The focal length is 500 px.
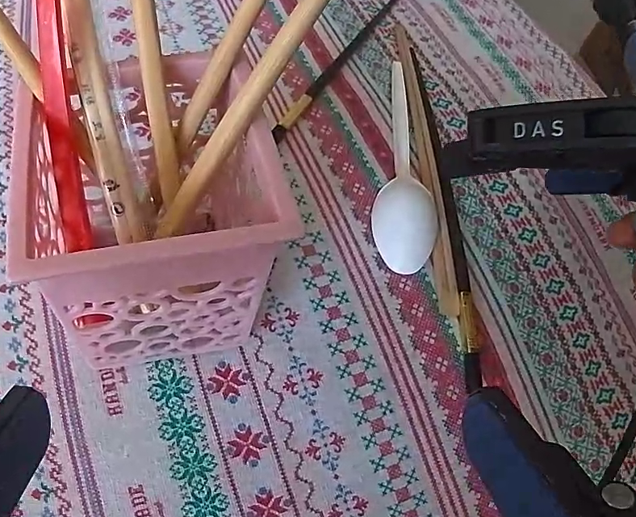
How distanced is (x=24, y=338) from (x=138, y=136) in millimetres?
104

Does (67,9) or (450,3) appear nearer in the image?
(67,9)

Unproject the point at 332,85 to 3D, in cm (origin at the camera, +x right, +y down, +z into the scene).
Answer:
(1.1, -11.3, 31.1)

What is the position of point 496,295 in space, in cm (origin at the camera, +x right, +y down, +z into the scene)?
(9.8, 2.0, 25.8)

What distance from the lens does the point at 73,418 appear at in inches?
7.08

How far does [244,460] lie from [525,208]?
0.737 ft

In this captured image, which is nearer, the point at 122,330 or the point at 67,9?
the point at 67,9

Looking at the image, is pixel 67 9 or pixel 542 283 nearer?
pixel 67 9

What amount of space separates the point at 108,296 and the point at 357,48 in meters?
0.27

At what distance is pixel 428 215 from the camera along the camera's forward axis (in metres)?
0.25

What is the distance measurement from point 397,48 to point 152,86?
0.25 metres

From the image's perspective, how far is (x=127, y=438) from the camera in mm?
182

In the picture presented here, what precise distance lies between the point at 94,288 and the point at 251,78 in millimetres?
74

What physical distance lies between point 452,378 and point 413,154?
0.14 metres

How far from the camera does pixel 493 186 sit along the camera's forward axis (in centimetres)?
30.0

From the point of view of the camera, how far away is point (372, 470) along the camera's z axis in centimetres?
20.0

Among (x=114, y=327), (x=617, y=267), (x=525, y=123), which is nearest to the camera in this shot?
(x=114, y=327)

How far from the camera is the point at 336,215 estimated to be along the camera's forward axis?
0.26 m

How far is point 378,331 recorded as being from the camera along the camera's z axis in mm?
233

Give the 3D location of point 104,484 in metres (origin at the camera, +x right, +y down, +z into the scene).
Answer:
(-0.083, 0.092, 0.171)

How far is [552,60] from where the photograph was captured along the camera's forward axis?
0.40 metres

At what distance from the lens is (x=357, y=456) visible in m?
0.20

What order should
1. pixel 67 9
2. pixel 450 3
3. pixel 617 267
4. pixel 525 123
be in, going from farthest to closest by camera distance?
pixel 450 3 > pixel 617 267 > pixel 525 123 > pixel 67 9
